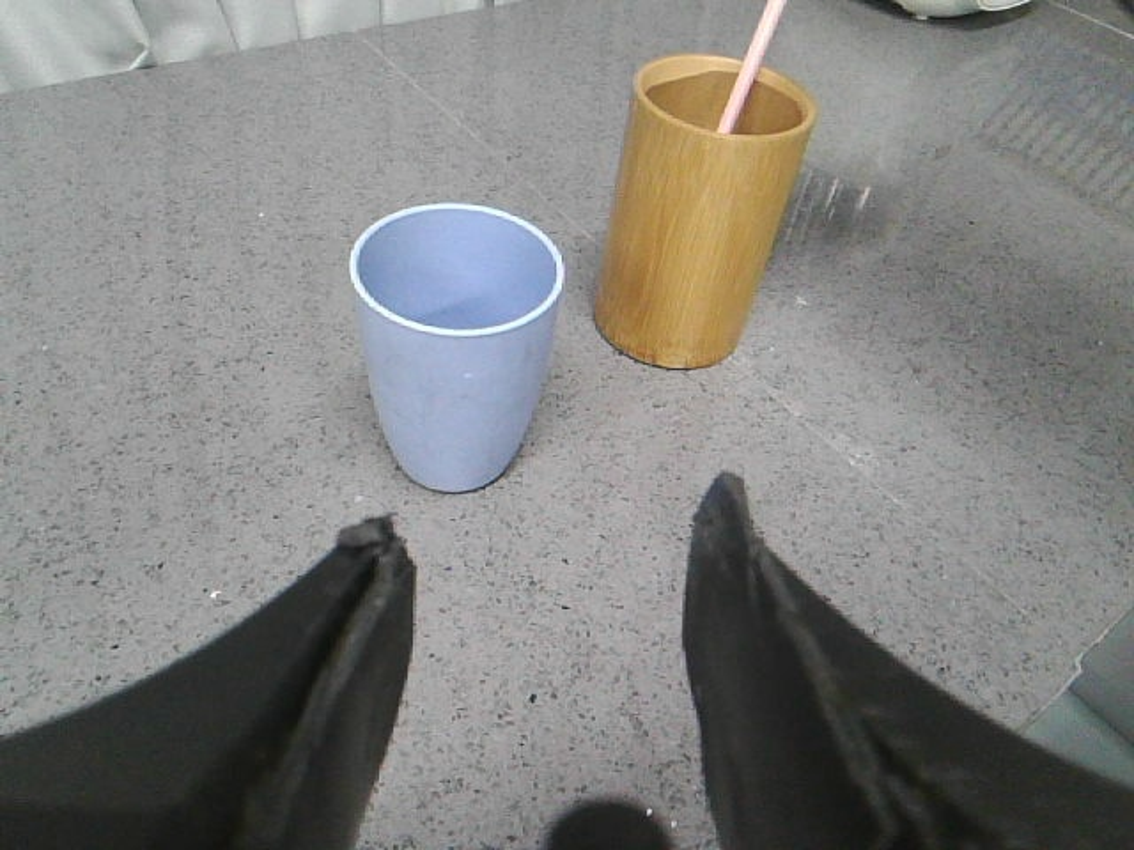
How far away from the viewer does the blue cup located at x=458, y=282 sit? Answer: 0.365 metres
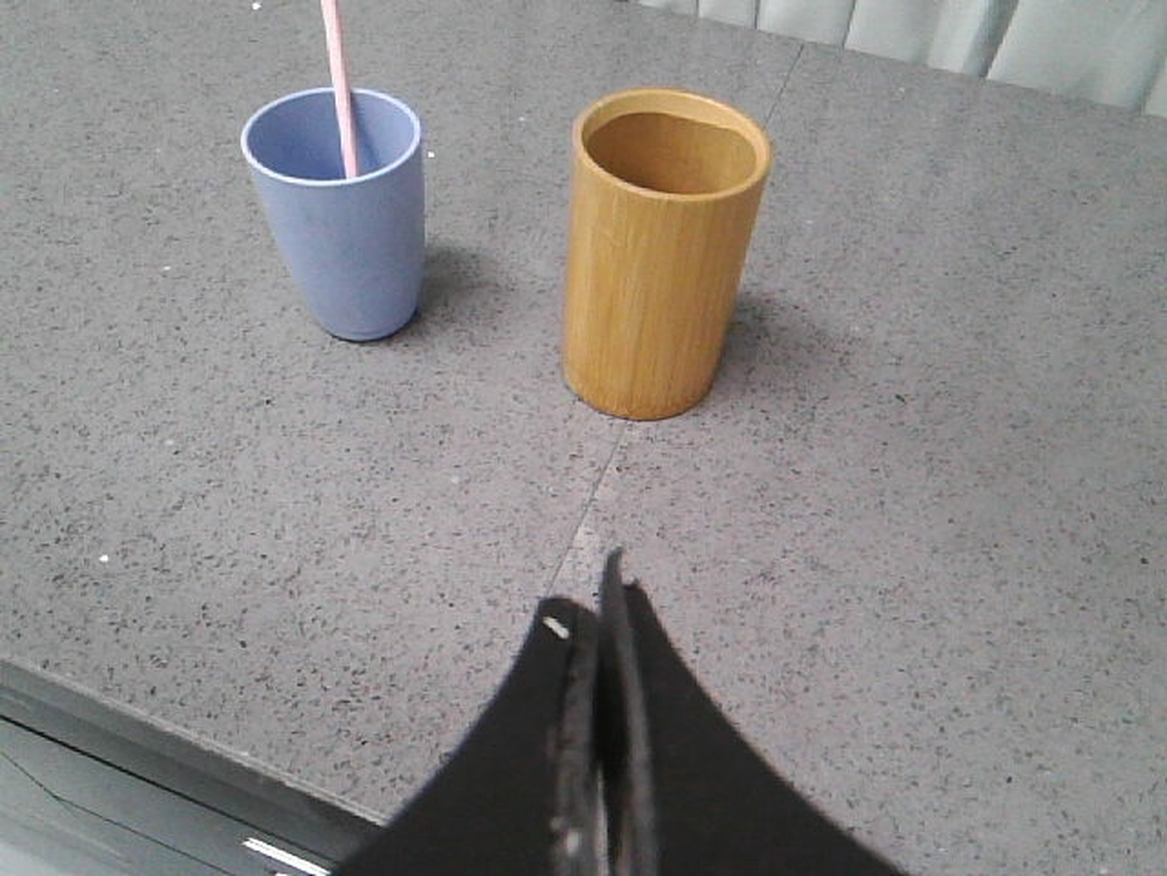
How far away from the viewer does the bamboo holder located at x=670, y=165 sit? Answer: 0.412 metres
